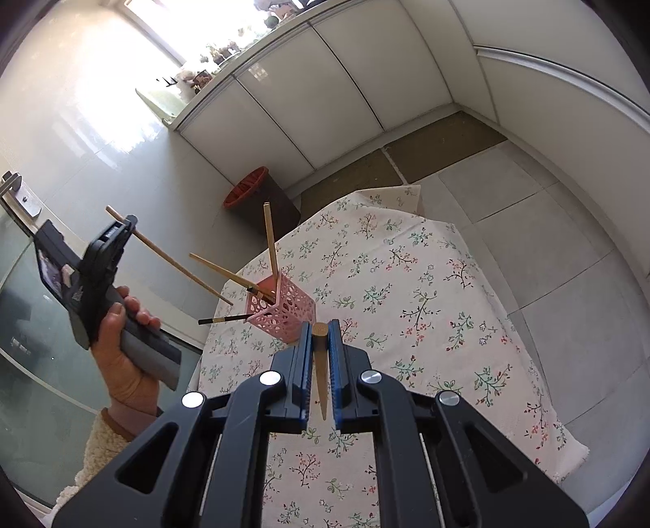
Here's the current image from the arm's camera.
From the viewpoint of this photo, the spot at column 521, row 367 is 8 inches away.
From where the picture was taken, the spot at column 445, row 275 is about 13 inches away.
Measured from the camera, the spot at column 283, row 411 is 3 inches away.
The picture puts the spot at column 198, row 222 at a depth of 37 inches.
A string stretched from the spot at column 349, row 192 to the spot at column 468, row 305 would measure 35 inches.
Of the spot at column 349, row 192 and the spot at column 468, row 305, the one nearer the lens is the spot at column 468, row 305.
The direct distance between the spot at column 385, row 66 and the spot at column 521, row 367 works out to 46 inches.
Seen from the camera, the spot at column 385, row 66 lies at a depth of 31 inches.
